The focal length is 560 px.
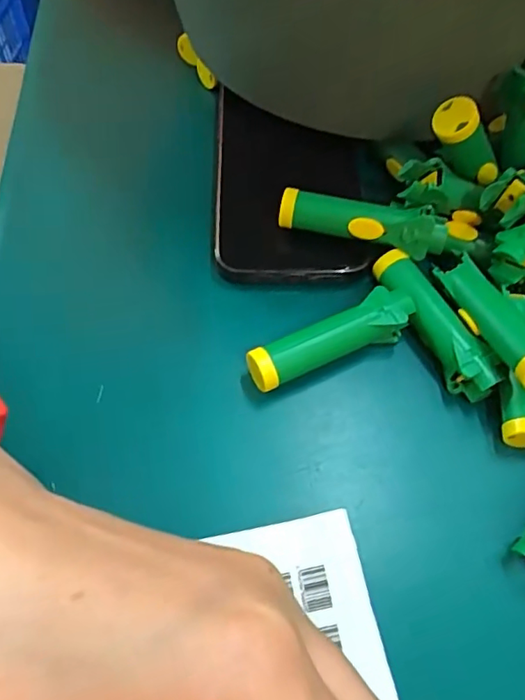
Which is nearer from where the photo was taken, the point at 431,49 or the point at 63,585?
the point at 63,585

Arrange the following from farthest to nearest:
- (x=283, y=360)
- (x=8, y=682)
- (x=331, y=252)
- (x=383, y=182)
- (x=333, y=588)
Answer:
(x=383, y=182), (x=331, y=252), (x=283, y=360), (x=333, y=588), (x=8, y=682)

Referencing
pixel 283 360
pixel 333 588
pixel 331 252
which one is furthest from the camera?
pixel 331 252

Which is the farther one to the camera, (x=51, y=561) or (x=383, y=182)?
(x=383, y=182)

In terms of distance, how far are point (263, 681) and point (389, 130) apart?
0.28m

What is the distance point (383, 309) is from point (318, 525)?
0.10 metres

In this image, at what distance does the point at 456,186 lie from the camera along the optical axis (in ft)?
0.89

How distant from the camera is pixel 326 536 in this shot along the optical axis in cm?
20.9

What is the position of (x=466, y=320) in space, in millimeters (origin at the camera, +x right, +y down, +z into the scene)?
(94, -14, 258)

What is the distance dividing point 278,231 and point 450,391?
0.378 ft

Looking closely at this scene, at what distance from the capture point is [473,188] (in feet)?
0.90

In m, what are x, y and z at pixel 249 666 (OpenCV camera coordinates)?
(-0.003, 0.062, 0.110)

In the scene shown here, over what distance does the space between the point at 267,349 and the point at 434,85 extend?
159 millimetres

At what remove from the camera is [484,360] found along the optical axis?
0.24 metres

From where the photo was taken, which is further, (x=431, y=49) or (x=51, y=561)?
(x=431, y=49)

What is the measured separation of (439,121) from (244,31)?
0.12m

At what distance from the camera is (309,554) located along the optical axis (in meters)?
0.21

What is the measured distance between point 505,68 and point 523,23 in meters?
0.02

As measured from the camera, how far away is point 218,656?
0.359ft

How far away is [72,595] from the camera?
114mm

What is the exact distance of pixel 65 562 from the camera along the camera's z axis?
12.0 centimetres

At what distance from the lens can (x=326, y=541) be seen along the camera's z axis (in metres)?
0.21

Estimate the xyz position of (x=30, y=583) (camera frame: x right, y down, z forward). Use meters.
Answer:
(-0.048, 0.048, 0.115)
